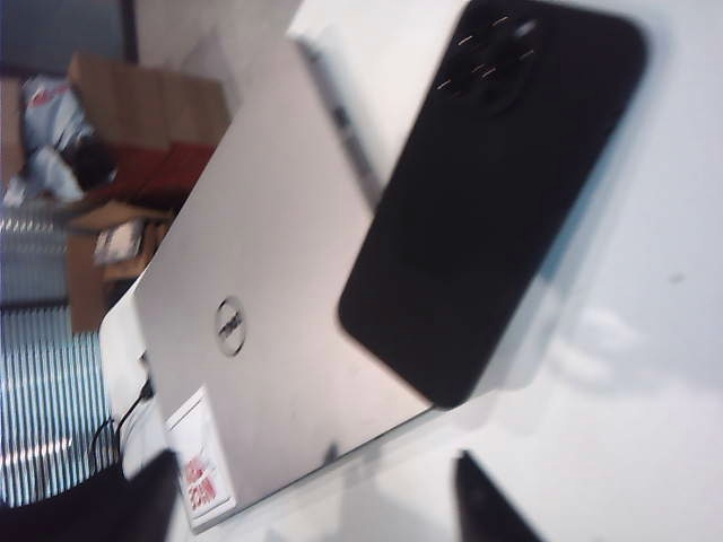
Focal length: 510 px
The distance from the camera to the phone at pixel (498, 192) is 20.6 centimeters.
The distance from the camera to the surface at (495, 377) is 22.8 centimeters.
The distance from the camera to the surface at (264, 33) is 155.8 centimeters.
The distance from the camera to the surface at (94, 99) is 143.7 centimeters.
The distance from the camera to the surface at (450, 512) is 25.1 centimeters.
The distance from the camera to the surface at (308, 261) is 29.4 centimeters.
